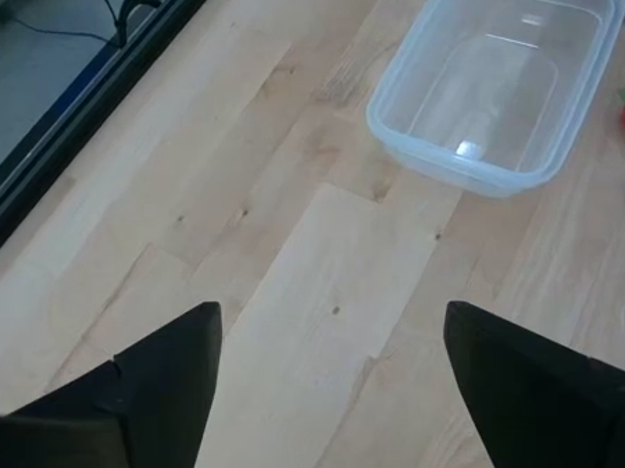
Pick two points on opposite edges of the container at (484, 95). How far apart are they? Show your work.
Physical size ~ 12.5 cm
Edge pixels: (407, 36), (587, 110)
Size in the image = sqrt((587 - 407)**2 + (110 - 36)**2) = 195 px
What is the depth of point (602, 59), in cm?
27.9
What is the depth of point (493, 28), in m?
0.37
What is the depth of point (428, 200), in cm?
31.5
